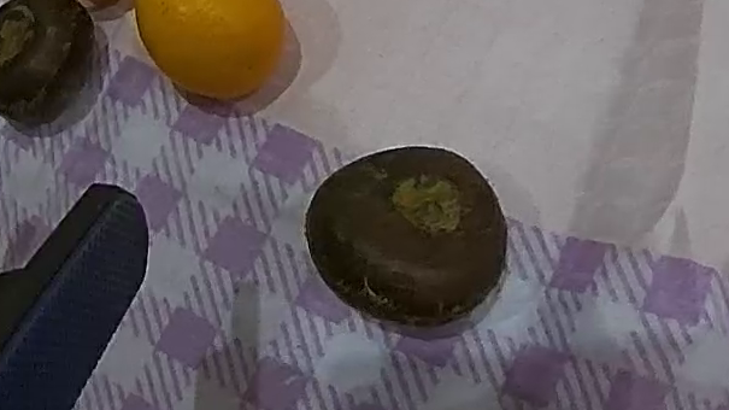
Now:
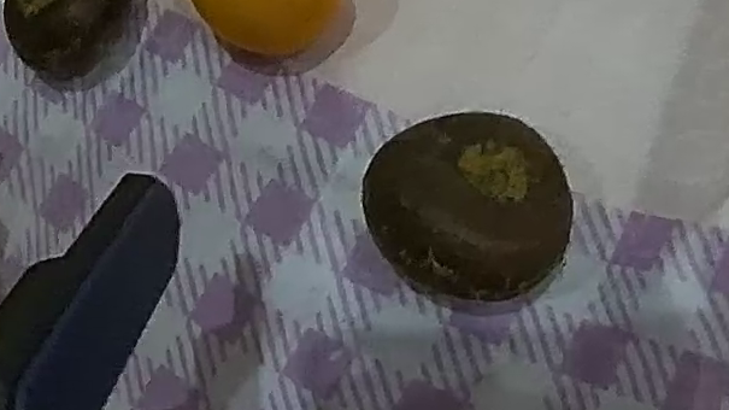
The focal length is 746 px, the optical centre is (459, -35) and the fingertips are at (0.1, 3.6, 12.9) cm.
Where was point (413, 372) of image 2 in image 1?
[363, 394]
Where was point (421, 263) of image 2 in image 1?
[358, 292]
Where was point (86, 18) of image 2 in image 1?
[48, 70]
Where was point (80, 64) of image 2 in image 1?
[46, 112]
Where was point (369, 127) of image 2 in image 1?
[316, 163]
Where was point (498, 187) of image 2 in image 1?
[430, 219]
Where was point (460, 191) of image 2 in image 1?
[392, 225]
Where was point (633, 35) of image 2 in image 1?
[566, 65]
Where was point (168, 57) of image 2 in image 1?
[128, 102]
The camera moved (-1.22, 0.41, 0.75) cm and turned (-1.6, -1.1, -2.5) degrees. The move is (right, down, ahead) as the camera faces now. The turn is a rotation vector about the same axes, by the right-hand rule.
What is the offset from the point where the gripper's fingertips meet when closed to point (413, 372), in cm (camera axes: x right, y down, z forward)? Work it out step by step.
In image 1: (363, 394)
Lens distortion: too large to triangulate
Estimated depth ≈ 13.4 cm
Right of the camera ≈ -0.9 cm
Down from the camera ≈ 8.2 cm
From the fingertips = (right, down, depth) − fingertips = (-0.9, 8.2, 13.4) − (0.1, 3.6, 12.9) = (-1.0, 4.6, 0.5) cm
Between the fingers? no
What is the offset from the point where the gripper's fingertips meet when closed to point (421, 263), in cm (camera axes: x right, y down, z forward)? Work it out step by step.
In image 1: (358, 292)
Lens distortion: too large to triangulate
Estimated depth ≈ 12.4 cm
Right of the camera ≈ -0.7 cm
Down from the camera ≈ 5.3 cm
From the fingertips = (right, down, depth) − fingertips = (-0.7, 5.3, 12.4) − (0.1, 3.6, 12.9) = (-0.8, 1.7, -0.5) cm
Between the fingers? maybe
